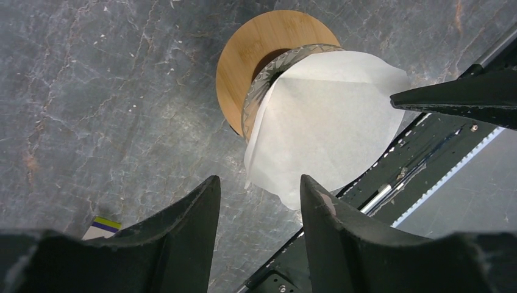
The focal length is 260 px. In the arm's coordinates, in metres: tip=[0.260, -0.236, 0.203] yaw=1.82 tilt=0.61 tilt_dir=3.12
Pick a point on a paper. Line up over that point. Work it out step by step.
Paper: at (325, 126)
Spot straight below the gripper: (255, 170)
Offset right in the picture: about 0.060 m
Offset up in the picture: about 0.018 m
Picture right, in the arm's axes = (cos(yaw), sin(yaw)) = (cos(1.82), sin(1.82)) = (-0.247, 0.969)
Picture up, in the arm's axes = (-sin(yaw), cos(yaw)) = (-0.969, -0.247)
Move = offset right * picture right + offset up * picture up = 0.060 * (-0.247, 0.969) + 0.018 * (-0.969, -0.247) = (-0.032, 0.054) m
New position = tip + move = (0.260, -0.236) + (-0.032, 0.054) = (0.228, -0.182) m
Distance to move = sqrt((-0.032)^2 + 0.054^2) = 0.063 m
Lined up before moving (within 0.02 m)? 0.063 >= 0.02, so no
